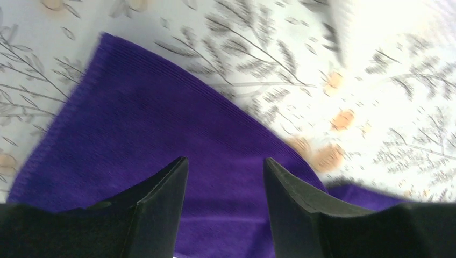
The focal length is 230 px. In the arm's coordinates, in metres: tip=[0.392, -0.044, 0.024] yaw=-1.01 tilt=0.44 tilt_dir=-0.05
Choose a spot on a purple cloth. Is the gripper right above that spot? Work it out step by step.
Purple cloth: at (143, 116)
Where the gripper would land: (217, 143)
Error right in the picture ≈ -0.047 m
Error up in the picture ≈ 0.026 m
Picture right, in the arm's axes = (cos(yaw), sin(yaw)) = (cos(-1.01), sin(-1.01)) = (0.532, -0.847)
Picture up, in the arm's axes = (-sin(yaw), cos(yaw)) = (0.847, 0.532)
Move = error right · picture right + error up · picture up = -0.047 · (0.532, -0.847) + 0.026 · (0.847, 0.532) = (-0.003, 0.054) m
Target = tip + move = (0.392, -0.044) + (-0.003, 0.054) = (0.389, 0.010) m
Length of the move = √((-0.003)² + 0.054²) = 0.054 m
Lined up (within 0.02 m)? 0.054 ≥ 0.02, so no
